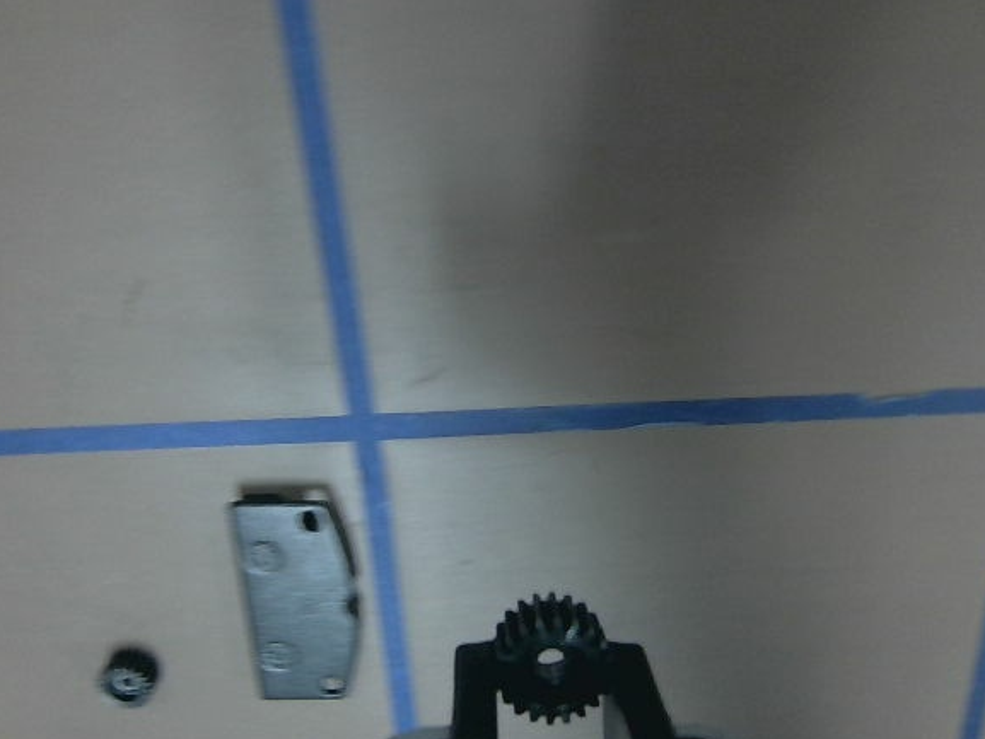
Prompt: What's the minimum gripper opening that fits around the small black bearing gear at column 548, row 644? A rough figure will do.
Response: I'd say 2 cm.

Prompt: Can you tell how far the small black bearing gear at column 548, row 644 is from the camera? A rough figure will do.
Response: Around 15 cm.

